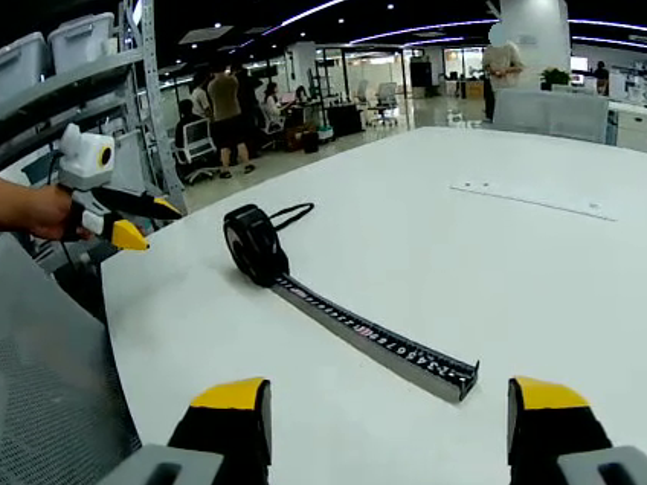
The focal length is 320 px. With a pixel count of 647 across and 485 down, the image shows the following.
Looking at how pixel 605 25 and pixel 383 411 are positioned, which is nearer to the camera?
pixel 383 411

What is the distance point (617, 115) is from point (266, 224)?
3.208 meters

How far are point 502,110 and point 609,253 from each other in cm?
91.8

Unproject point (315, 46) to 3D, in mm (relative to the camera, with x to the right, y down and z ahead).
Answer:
(-316, -3574, 5176)

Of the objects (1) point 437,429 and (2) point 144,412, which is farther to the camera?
(2) point 144,412

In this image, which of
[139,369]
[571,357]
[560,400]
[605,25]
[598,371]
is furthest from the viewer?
[605,25]

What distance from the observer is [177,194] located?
3.540 feet

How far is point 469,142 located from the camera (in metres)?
0.833

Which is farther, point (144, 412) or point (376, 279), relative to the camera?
point (376, 279)

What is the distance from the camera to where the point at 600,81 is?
319.2 cm

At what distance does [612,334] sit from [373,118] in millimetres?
5165

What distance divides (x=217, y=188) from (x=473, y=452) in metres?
3.770

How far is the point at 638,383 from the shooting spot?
0.438ft

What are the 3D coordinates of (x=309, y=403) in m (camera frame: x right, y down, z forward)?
(-0.015, 0.119, 0.220)

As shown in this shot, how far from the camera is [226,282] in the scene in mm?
400

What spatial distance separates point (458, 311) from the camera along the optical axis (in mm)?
270

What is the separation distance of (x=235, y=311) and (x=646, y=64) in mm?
7488

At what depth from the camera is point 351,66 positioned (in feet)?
16.660

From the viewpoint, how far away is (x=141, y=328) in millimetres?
342

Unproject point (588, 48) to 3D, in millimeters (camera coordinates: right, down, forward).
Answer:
(4943, -3892, 3823)

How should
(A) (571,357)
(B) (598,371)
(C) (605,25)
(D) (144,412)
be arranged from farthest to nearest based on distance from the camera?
(C) (605,25), (D) (144,412), (A) (571,357), (B) (598,371)

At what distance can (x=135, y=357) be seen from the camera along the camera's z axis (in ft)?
0.972

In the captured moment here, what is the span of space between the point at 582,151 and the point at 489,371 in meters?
0.781
